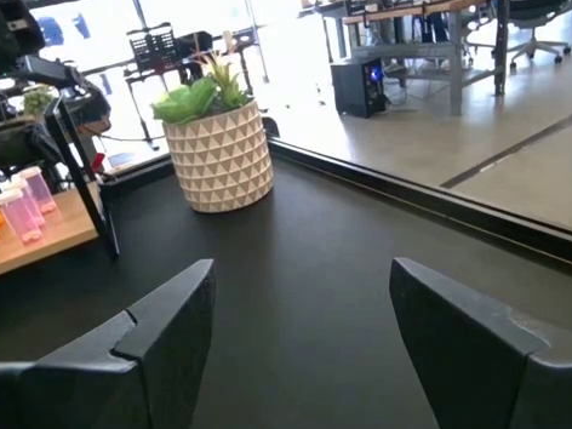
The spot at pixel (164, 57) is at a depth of 134.4 inches.
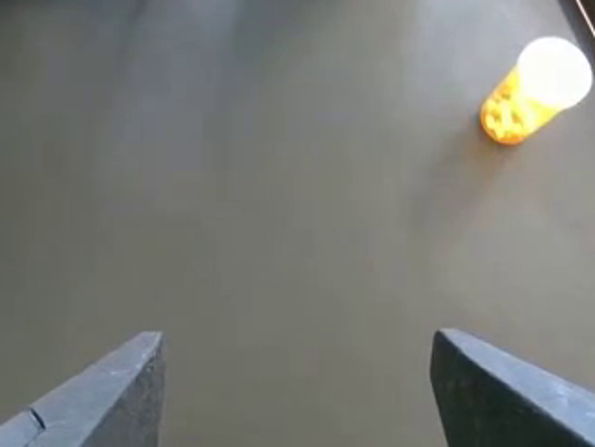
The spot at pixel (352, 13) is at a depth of 17.9 inches.
